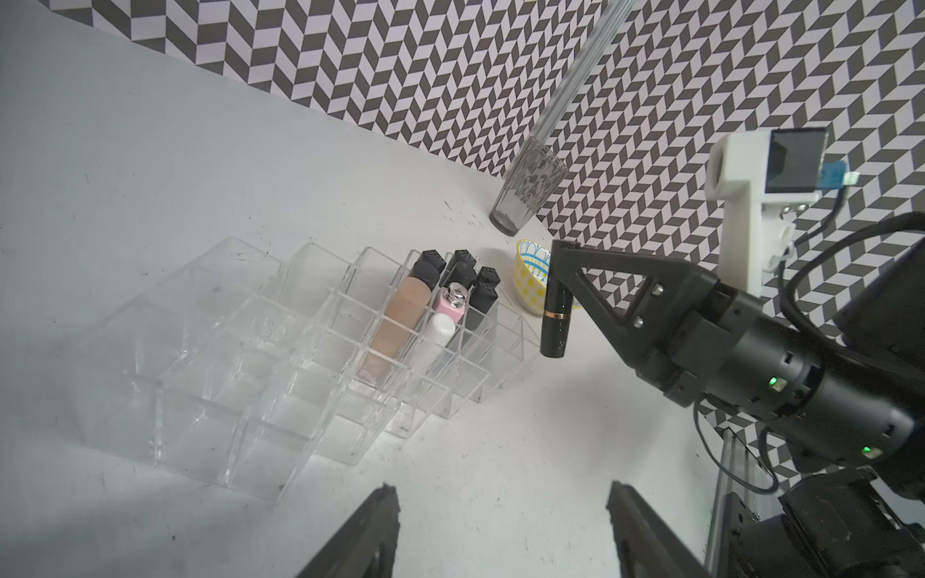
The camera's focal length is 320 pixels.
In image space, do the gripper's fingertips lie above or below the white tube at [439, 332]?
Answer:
below
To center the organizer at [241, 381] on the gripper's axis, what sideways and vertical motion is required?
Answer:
15.0cm left, 3.5cm down
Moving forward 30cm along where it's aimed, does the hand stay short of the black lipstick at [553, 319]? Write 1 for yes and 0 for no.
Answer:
0
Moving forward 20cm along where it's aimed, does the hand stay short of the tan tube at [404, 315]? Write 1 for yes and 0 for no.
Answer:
0
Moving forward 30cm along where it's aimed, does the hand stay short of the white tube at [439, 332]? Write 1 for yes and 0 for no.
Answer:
0
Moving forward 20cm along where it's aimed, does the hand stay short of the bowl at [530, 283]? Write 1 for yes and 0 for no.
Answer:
1
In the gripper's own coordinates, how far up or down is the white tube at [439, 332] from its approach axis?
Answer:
2.9cm down
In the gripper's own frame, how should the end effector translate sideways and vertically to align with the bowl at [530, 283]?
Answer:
5.2cm right, 7.0cm down
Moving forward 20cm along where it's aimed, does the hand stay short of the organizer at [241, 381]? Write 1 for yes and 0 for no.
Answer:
0
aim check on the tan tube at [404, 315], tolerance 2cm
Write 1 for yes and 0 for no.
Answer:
0
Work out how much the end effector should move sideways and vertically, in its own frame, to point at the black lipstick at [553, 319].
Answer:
4.5cm right, 2.1cm down
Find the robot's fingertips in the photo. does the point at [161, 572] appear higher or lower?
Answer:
lower
